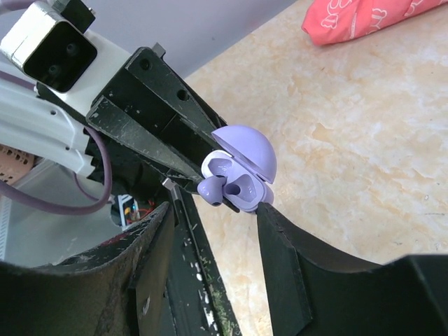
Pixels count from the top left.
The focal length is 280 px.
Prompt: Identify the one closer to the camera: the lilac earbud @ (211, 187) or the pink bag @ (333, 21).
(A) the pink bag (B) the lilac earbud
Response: B

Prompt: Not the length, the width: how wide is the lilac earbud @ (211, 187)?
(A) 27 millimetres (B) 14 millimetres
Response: B

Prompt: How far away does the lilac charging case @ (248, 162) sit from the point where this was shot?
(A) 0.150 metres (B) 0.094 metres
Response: A

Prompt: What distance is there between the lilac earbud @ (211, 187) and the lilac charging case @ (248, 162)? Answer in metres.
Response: 0.024 metres.

